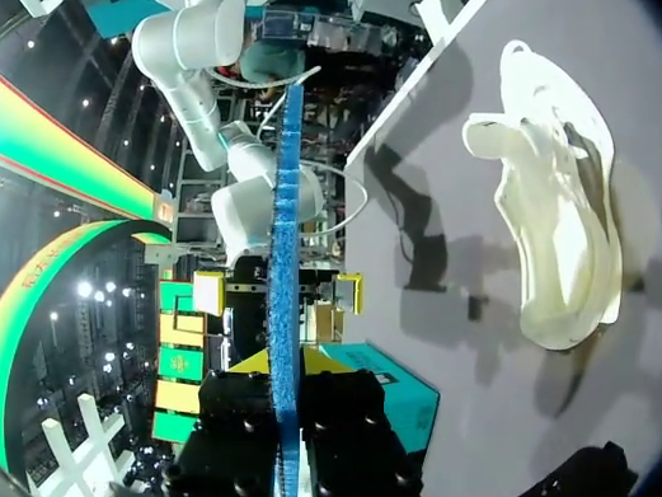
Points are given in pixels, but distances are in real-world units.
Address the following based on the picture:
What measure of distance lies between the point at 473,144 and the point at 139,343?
25.073ft

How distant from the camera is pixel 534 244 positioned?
17.9cm

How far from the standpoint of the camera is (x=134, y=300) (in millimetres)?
5304

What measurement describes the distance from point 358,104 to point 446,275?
292.5 centimetres

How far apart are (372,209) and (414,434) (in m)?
0.580

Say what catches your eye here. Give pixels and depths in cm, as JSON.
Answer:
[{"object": "insole", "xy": [283, 237], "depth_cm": 7.7}]

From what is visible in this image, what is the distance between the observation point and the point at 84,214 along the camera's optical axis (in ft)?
12.376

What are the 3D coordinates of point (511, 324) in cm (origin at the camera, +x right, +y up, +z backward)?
(23.1, -9.5, -27.5)

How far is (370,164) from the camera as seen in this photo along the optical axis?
2.565ft

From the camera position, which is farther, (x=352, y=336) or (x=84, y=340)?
(x=84, y=340)

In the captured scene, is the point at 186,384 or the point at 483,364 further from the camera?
the point at 186,384

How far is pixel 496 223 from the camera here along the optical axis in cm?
31.4

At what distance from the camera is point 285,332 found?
72 mm

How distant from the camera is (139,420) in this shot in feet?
15.204

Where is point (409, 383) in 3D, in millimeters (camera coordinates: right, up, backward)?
(154, -252, -449)

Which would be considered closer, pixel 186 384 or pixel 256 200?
pixel 256 200

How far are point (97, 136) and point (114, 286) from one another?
343.5 centimetres

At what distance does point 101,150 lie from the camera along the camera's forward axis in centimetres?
379.1
